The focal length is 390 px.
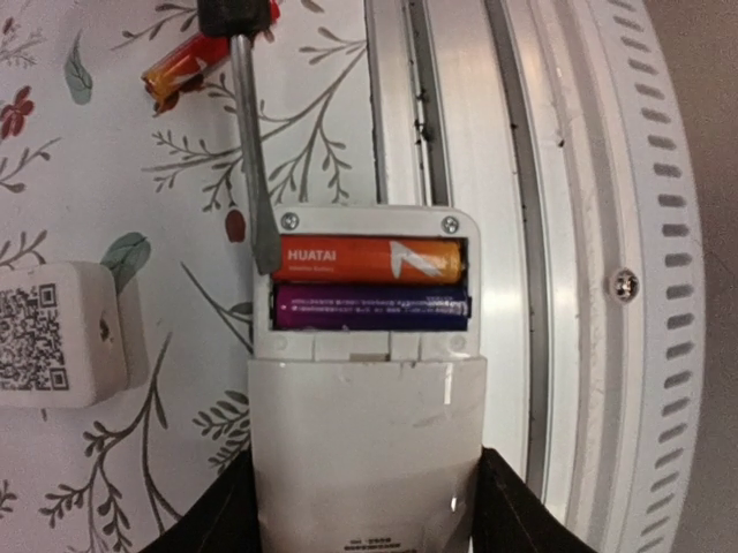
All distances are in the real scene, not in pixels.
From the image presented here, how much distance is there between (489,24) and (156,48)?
107mm

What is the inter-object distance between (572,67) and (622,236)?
60 millimetres

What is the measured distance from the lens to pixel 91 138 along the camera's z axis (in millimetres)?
93

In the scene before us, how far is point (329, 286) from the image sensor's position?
8.5cm

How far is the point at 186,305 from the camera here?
95mm

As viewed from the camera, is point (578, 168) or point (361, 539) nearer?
point (361, 539)

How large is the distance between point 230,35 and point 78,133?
0.240ft

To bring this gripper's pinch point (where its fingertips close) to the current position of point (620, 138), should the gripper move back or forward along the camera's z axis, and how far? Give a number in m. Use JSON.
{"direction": "forward", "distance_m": 0.018}

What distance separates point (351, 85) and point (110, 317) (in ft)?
0.294

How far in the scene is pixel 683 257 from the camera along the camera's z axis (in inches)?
4.45

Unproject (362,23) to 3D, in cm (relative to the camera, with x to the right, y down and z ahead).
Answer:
(-0.1, -7.6, 10.4)

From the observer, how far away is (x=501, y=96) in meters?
0.108

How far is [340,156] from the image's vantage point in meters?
0.102

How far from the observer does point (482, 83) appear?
0.107 m

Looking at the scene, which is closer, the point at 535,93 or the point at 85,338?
the point at 85,338

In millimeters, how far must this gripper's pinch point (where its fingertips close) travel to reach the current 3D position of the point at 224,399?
42

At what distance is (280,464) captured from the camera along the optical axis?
3.15 inches

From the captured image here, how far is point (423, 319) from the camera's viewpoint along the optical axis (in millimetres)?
85

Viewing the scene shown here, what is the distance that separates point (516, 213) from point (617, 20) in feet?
0.343

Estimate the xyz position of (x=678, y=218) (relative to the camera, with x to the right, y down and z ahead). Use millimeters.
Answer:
(116, -20, 114)

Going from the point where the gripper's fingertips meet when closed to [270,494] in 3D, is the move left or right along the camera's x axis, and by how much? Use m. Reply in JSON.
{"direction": "left", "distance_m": 0.023}

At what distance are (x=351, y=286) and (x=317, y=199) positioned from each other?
0.092 feet

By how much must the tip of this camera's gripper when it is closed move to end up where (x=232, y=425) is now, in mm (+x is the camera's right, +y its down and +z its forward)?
(-36, -11, 2)

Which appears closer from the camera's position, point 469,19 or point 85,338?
point 85,338

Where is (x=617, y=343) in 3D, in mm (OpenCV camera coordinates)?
(81, 23, 108)
